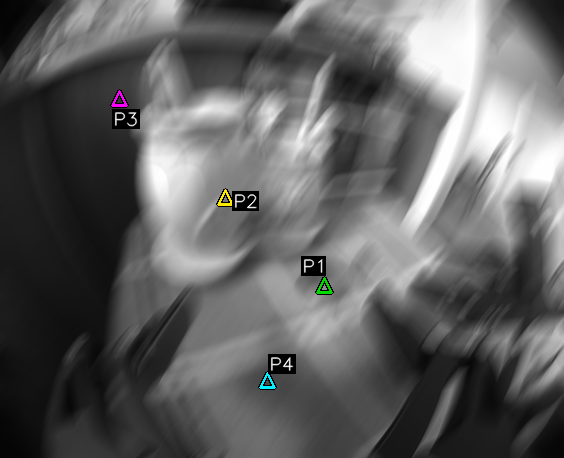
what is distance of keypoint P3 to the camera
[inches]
About 9.9 in from the camera.

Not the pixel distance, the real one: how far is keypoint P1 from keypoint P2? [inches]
Close to 5.3 in.

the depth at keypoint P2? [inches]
It's roughly 5.7 in from the lens.

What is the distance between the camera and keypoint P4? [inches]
5.5 in from the camera.

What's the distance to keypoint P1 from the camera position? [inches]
It's about 8.5 in away.

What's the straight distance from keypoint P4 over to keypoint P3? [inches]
18.4 in

